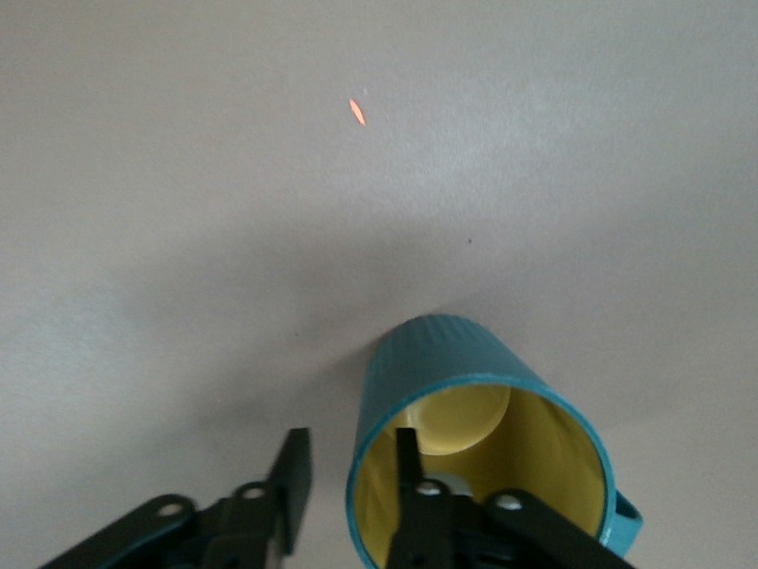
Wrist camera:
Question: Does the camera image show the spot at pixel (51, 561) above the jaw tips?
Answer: No.

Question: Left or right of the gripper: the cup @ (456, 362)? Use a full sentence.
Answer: Relative to the end effector, the cup @ (456, 362) falls on the right.

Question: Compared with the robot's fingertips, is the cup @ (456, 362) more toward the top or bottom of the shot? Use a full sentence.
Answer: The cup @ (456, 362) is nearer the top of the shot than the robot's fingertips.

